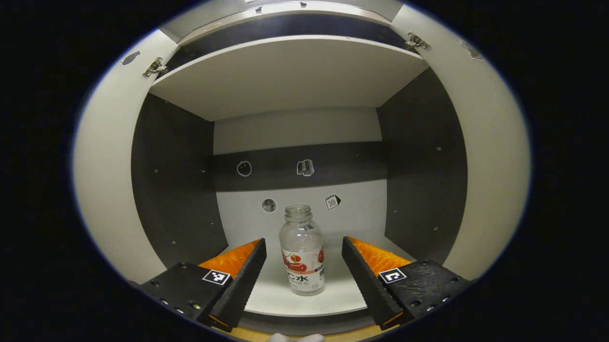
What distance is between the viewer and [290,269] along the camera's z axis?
178 mm

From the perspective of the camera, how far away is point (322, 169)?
14.61 inches

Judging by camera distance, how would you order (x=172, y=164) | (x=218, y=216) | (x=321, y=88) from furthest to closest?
(x=218, y=216) → (x=321, y=88) → (x=172, y=164)

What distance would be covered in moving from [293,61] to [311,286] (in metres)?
0.396

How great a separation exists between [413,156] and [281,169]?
0.979ft

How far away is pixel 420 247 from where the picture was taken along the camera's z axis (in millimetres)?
206

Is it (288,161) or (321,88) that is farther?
(288,161)

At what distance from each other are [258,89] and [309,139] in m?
0.183

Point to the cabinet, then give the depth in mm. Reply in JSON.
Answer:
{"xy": [295, 74], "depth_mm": 214}

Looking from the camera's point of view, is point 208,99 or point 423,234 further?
point 208,99

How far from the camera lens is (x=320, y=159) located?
371 millimetres

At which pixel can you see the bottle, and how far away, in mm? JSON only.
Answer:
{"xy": [302, 252], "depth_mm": 170}

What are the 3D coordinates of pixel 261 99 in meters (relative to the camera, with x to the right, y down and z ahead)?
(-0.094, -0.178, 0.293)

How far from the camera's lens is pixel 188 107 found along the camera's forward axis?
240 mm

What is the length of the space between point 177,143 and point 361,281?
370 mm

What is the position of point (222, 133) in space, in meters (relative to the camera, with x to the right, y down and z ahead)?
(-0.225, -0.116, 0.369)

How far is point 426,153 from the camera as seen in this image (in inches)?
8.28

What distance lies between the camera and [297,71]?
20.5cm

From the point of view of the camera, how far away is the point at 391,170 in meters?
0.344
